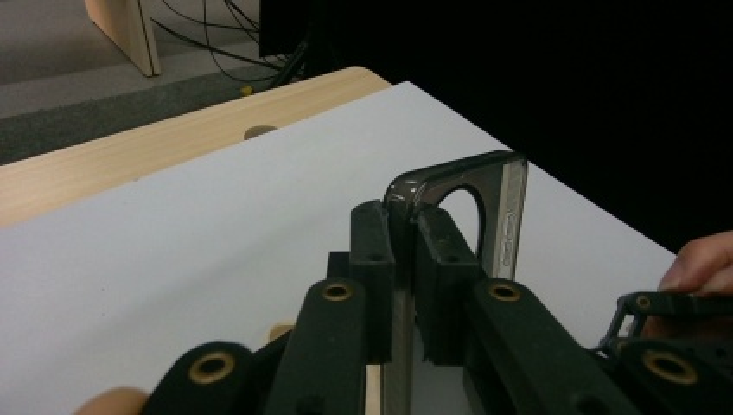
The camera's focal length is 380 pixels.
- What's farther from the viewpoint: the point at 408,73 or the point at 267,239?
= point at 408,73
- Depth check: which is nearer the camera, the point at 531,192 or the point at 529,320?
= point at 529,320
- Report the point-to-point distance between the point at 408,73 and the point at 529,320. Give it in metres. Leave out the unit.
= 1.228
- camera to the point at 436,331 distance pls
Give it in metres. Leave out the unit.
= 0.078
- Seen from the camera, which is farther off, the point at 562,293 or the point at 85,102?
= point at 85,102
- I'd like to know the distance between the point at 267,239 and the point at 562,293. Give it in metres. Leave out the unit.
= 0.277
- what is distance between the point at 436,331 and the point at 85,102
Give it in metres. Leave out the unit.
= 1.687
